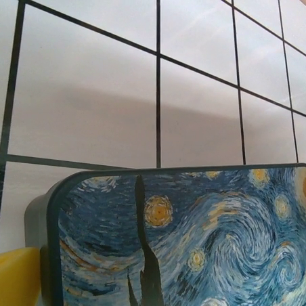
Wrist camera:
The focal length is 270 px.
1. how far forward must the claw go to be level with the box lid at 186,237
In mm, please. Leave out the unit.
17
